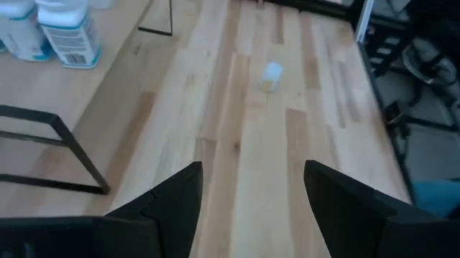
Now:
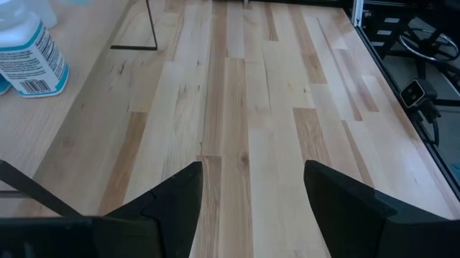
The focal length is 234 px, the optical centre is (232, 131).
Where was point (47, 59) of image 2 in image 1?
[89, 39]
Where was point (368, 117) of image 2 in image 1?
[351, 126]
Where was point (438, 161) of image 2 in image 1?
[402, 173]
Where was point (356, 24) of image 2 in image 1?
[358, 40]
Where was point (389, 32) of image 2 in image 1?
[389, 52]
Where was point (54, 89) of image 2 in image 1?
[90, 64]
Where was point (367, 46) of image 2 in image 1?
[363, 62]
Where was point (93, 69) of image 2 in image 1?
[121, 50]
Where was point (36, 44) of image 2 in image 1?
[83, 27]
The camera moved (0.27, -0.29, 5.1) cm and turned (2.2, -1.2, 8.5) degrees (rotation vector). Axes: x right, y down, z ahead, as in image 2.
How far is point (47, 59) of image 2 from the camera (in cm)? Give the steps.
Match in image 1: (89, 39)
Lens distortion: small
Corrected for the turn = (89, 39) rotated by (-2.2, 1.2, -8.5) degrees = (86, 71)
Disparity in x = 86 - 47 = 39 px
Pixels from centre = 86 - 232 = -146 px
Depth = (focal length * move right - pixels from centre * move ahead) / disparity = (234 * 0.27 - (-146) * 5.1) / 39 = (63.18 - (-744.6)) / 39 = 807.78 / 39 = 20.7 cm
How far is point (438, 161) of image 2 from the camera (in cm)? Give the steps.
Match in image 1: (402, 173)
Lens distortion: small
Corrected for the turn = (402, 173) rotated by (-2.2, 1.2, -8.5) degrees = (416, 156)
Disparity in x = 416 - 438 = -22 px
Pixels from centre = 416 - 232 = 184 px
Depth = (focal length * move right - pixels from centre * move ahead) / disparity = (234 * 0.27 - 184 * 5.1) / (-22) = (63.18 - 938.4) / (-22) = -875.22 / (-22) = 39.8 cm
